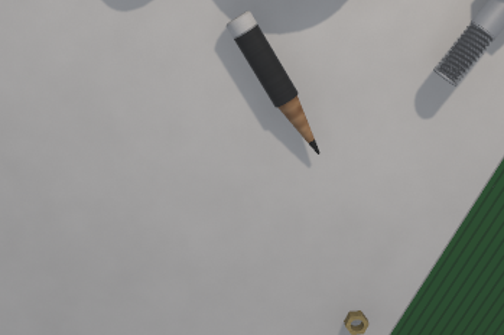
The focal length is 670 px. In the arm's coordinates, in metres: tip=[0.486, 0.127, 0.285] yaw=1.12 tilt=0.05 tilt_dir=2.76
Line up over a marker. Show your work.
Marker: pixel (270, 72)
Spot straight below the gripper: (252, 61)
Offset right in the image ≈ 0.010 m
Offset up in the image ≈ -0.006 m
Image right, in the arm's axes = (cos(yaw), sin(yaw)) = (cos(1.12), sin(1.12)) = (0.436, 0.900)
Image up, in the arm's axes = (-sin(yaw), cos(yaw)) = (-0.900, 0.436)
Move = offset right × image right + offset up × image up = 0.010 × (0.436, 0.900) + (-0.006) × (-0.900, 0.436) = (0.010, 0.006) m
Goal = tip + move = (0.486, 0.127) + (0.010, 0.006) = (0.496, 0.133) m
Length of the move = √(0.010² + 0.006²) = 0.012 m
Lined up to begin with (within 0.02 m)? 0.012 < 0.02, so yes
